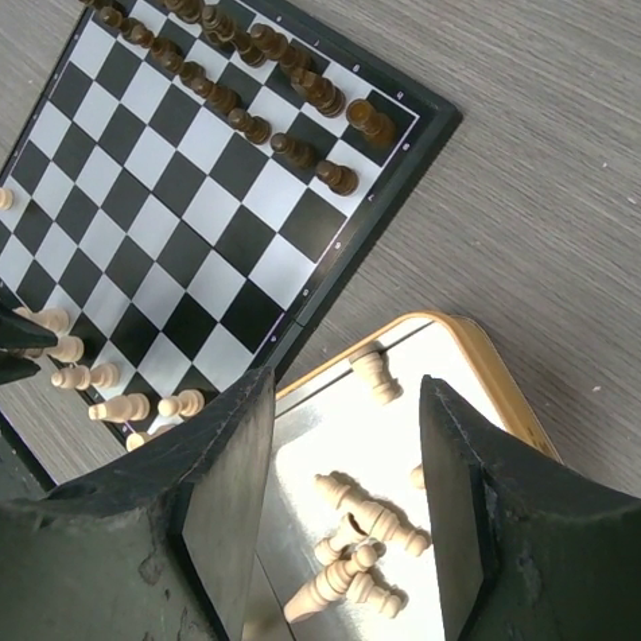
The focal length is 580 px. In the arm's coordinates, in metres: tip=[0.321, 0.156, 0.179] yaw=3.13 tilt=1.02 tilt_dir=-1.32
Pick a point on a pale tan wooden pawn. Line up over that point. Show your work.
Pale tan wooden pawn: at (365, 593)
Going straight down, the gripper lands at: (474, 377)
Offset right in the picture ≈ -0.056 m
Offset up in the picture ≈ -0.113 m
Picture right, in the arm's axes = (cos(yaw), sin(yaw)) = (cos(3.13), sin(3.13)) = (-1.000, 0.012)
Picture up, in the arm's axes = (-sin(yaw), cos(yaw)) = (-0.012, -1.000)
Move = offset right × picture right + offset up × picture up = -0.056 × (-1.000, 0.012) + (-0.113) × (-0.012, -1.000) = (0.057, 0.112) m
Target = tip + move = (0.321, 0.156) + (0.057, 0.112) = (0.378, 0.268) m
Length of the move = √(0.057² + 0.112²) = 0.126 m
Already lined up (within 0.02 m)? 0.126 ≥ 0.02, so no
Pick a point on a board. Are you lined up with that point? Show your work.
Board: at (167, 233)
Going straight down, the gripper lands at: (474, 377)
Offset right in the picture ≈ -0.189 m
Offset up in the picture ≈ 0.089 m
Picture right, in the arm's axes = (cos(yaw), sin(yaw)) = (cos(3.13), sin(3.13)) = (-1.000, 0.012)
Picture up, in the arm's axes = (-sin(yaw), cos(yaw)) = (-0.012, -1.000)
Move = offset right × picture right + offset up × picture up = -0.189 × (-1.000, 0.012) + 0.089 × (-0.012, -1.000) = (0.188, -0.091) m
Target = tip + move = (0.321, 0.156) + (0.188, -0.091) = (0.509, 0.065) m
Length of the move = √(0.188² + (-0.091)²) = 0.209 m
Lined up (within 0.02 m)? 0.209 ≥ 0.02, so no
